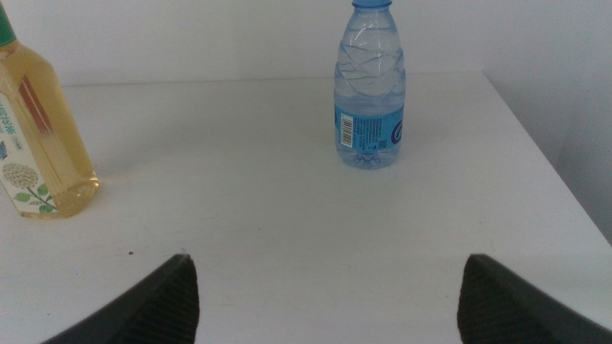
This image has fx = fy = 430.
| the point at x=477, y=231 z-depth | 35.1 centimeters. |
| the point at x=3, y=30 z-depth | 30.8 centimeters. |
| the point at x=457, y=39 z-depth | 58.2 centimeters. |
| the point at x=156, y=199 z-depth | 40.5 centimeters. |
| the point at x=377, y=56 z-depth | 35.7 centimeters. |
| the point at x=589, y=251 z-depth | 32.8 centimeters. |
| lens-to-point at x=239, y=190 distance | 41.0 centimeters. |
